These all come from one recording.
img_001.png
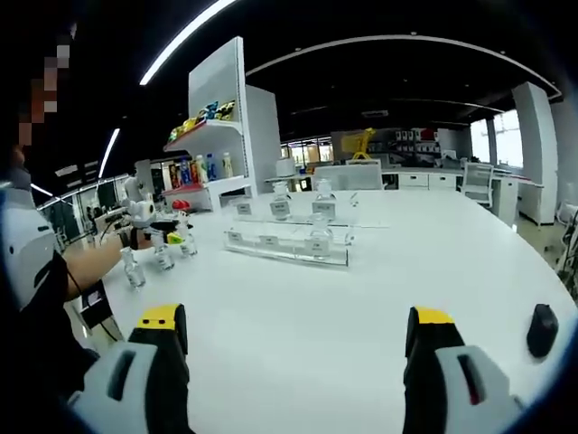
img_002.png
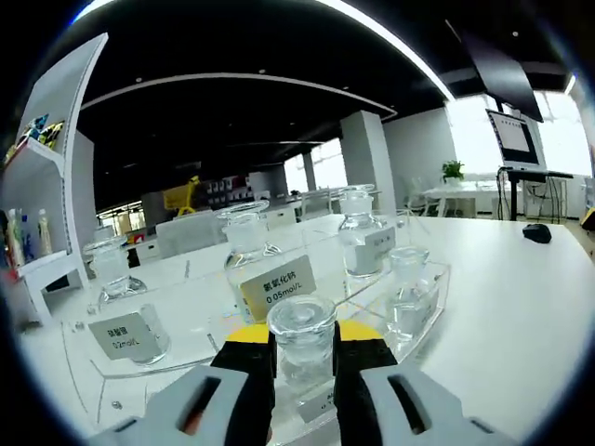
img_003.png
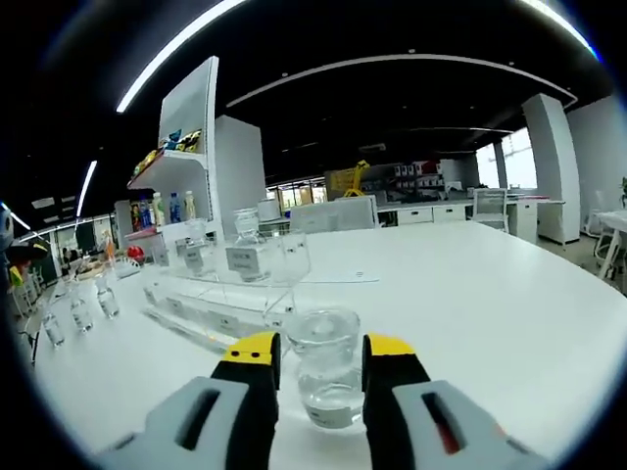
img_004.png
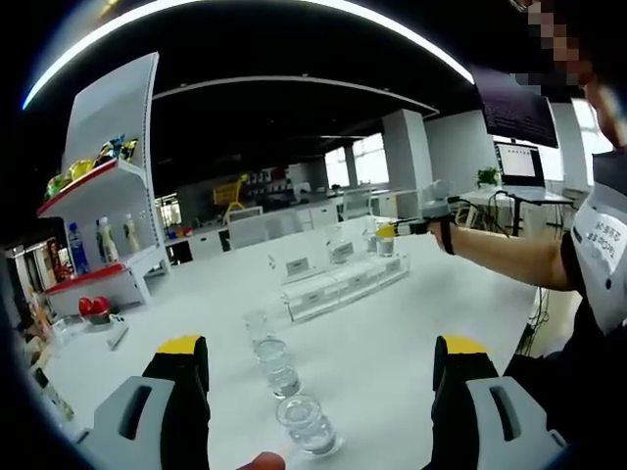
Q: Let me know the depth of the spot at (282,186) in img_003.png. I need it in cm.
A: The spot at (282,186) in img_003.png sits about 530.9 cm away.
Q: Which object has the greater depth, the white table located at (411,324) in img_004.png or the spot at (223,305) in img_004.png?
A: Farther: the spot at (223,305) in img_004.png
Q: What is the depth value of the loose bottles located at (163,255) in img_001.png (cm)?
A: The loose bottles located at (163,255) in img_001.png sits about 38.1 cm away.
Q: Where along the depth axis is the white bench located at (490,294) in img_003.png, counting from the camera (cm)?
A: Approximately 22.2 cm.
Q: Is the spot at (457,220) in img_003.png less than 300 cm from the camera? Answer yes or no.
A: Yes.
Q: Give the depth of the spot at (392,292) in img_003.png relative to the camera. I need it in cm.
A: About 31.1 cm from the camera.
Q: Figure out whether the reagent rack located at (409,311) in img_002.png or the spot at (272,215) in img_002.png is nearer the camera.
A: Going with the reagent rack located at (409,311) in img_002.png.
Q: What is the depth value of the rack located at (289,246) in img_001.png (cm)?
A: 40.1 cm or so.
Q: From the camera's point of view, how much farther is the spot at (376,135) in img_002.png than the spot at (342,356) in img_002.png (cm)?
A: Looks like 383.5 cm.
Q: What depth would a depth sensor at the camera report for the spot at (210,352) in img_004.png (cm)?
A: Roughly 32.0 cm from the viewpoint.
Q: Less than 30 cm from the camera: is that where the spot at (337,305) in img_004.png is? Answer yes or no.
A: No.
